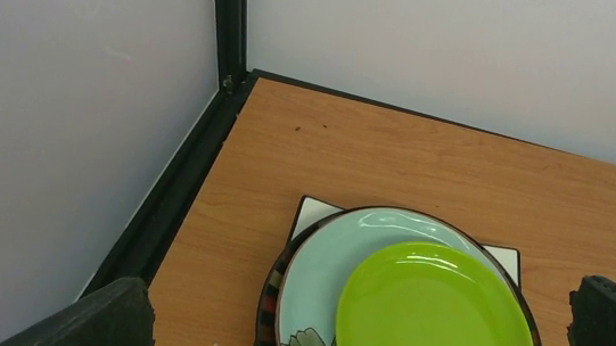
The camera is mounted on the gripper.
Measure the sideways offset of the lime-green plate at pixel (433,335) from the jaws. Report lengths in meters. right 0.059 metres
Please estimate the fingertips' distance from the flowered plate at pixel (322,265). Report lengths in meters. about 0.278 metres
Robot, how far forward along the gripper's axis is the lime-green plate at pixel (433,335) from your fingertips, in meters? about 0.180 metres
